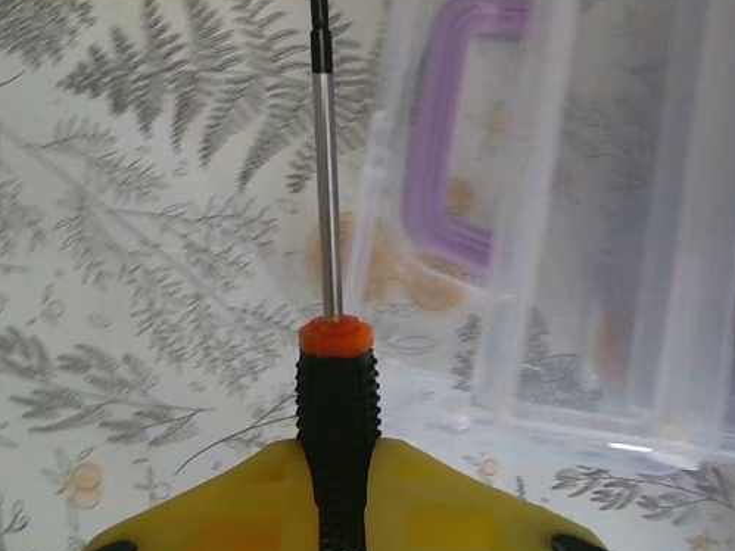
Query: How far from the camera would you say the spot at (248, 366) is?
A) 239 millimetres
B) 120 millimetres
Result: A
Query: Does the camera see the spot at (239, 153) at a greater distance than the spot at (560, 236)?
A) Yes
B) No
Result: B
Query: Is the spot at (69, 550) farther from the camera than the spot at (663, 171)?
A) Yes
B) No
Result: B
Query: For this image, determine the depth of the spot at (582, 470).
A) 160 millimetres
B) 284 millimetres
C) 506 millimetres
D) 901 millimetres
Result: B
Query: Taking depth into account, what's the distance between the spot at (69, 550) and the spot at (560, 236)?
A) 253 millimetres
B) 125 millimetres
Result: A
